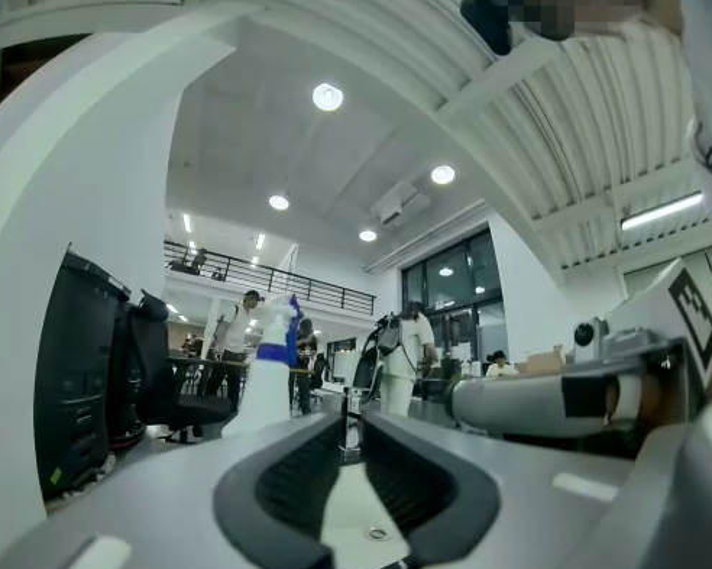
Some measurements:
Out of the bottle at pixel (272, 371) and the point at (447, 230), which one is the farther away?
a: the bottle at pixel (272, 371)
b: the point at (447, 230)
b
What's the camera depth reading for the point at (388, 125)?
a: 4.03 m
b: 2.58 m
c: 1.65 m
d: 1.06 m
a
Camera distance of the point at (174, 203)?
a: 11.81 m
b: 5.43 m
b
